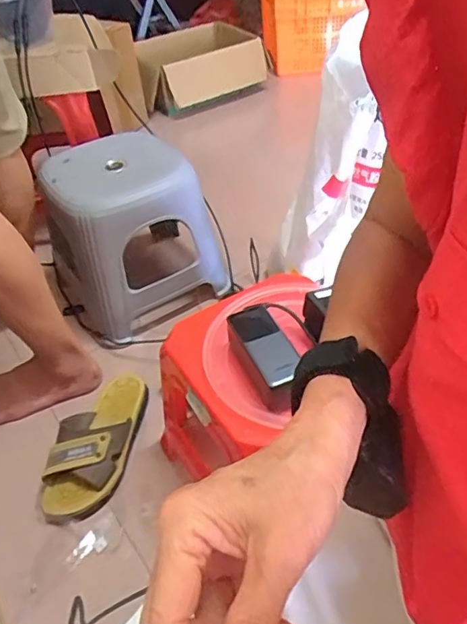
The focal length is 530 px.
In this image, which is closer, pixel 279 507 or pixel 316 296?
pixel 279 507

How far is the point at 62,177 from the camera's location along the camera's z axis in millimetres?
998

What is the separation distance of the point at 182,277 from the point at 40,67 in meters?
0.497

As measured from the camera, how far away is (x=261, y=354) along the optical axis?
0.627 metres

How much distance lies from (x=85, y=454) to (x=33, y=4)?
0.896m

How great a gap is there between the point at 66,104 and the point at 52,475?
81.6 centimetres

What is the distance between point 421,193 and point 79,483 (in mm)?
742

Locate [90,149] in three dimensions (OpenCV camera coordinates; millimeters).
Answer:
(-279, -317, 1054)

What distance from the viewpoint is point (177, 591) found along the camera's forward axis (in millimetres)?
215

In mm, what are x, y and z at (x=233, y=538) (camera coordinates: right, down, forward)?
(0, 95, 226)

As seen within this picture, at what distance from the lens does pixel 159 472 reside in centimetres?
89.3

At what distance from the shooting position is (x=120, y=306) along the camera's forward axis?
105.2 centimetres

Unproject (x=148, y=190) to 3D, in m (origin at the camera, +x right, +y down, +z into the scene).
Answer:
(-0.153, -0.221, 0.971)

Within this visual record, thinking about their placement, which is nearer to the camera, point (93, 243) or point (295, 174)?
point (93, 243)

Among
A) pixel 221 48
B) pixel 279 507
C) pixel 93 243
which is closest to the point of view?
pixel 279 507

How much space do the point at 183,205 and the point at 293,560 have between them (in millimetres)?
878

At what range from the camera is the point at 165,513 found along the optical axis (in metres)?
0.229

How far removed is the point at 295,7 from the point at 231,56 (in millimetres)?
362

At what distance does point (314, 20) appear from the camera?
203.5 cm

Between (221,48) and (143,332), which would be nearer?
(143,332)

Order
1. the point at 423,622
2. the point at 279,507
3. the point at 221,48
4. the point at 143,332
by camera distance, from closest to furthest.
1. the point at 279,507
2. the point at 423,622
3. the point at 143,332
4. the point at 221,48

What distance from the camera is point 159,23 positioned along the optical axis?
235.7 cm

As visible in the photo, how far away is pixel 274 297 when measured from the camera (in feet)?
2.471
